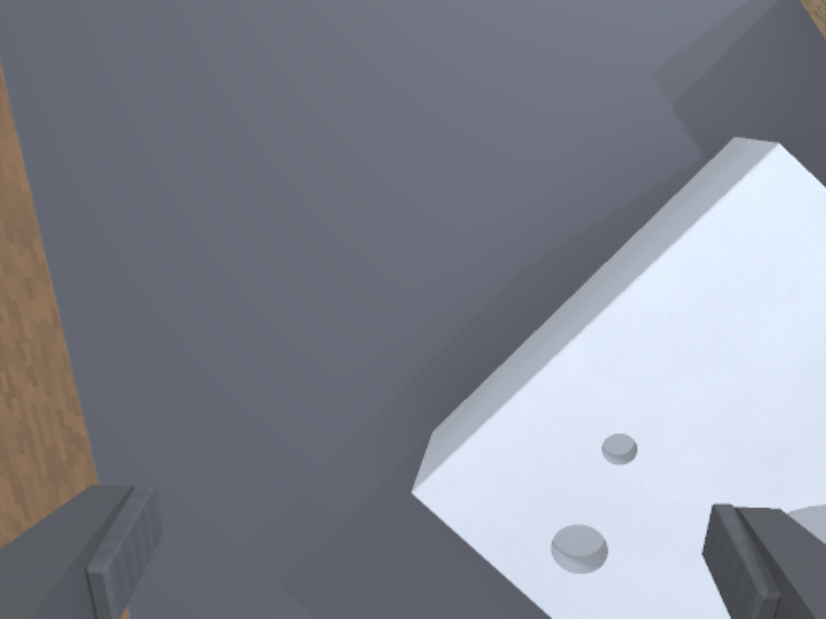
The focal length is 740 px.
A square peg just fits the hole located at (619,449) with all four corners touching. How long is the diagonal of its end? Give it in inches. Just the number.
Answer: 0.4
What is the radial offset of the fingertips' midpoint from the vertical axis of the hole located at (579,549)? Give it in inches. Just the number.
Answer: 3.0
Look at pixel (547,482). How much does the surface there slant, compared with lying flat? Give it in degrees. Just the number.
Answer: 0
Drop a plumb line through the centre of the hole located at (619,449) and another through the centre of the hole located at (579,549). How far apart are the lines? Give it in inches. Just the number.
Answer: 1.3
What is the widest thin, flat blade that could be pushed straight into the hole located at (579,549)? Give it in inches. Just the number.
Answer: 0.6
